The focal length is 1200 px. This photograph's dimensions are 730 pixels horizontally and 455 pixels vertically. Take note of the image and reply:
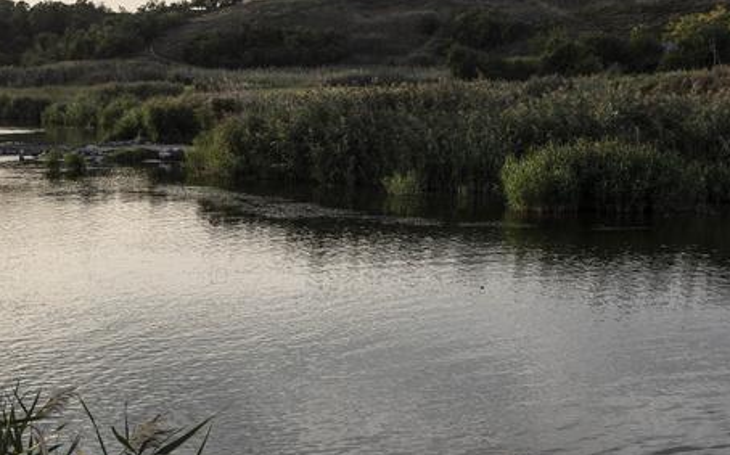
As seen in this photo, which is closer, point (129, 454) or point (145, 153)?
point (129, 454)

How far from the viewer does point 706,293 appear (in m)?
22.2

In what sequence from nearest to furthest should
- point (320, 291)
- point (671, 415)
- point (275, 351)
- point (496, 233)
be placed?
1. point (671, 415)
2. point (275, 351)
3. point (320, 291)
4. point (496, 233)

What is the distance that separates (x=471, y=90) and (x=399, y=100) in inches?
113

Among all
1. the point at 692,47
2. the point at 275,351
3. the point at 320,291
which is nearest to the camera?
the point at 275,351

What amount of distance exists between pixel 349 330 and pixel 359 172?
20.7m

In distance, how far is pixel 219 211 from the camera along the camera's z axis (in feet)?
108

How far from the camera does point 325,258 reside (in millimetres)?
25710

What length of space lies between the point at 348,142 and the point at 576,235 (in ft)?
41.5

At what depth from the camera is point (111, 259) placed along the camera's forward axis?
991 inches

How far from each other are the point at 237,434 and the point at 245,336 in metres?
4.75

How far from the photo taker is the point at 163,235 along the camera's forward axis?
2852cm

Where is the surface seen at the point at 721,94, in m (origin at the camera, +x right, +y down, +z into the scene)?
(11.45, -4.29, 38.57)

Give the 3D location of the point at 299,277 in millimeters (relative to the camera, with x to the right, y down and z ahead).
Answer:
(-1283, 981, 23533)

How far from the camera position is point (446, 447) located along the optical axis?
13.7 metres

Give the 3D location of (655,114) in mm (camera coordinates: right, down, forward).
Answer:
(8633, -3348, 35672)

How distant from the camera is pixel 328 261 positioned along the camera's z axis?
25.3m

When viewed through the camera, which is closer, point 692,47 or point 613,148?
point 613,148

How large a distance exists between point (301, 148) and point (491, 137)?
759 cm

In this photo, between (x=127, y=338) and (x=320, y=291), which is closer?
(x=127, y=338)

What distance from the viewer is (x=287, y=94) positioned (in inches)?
1955

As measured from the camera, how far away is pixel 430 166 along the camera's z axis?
37561 mm

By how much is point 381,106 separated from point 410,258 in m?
16.3
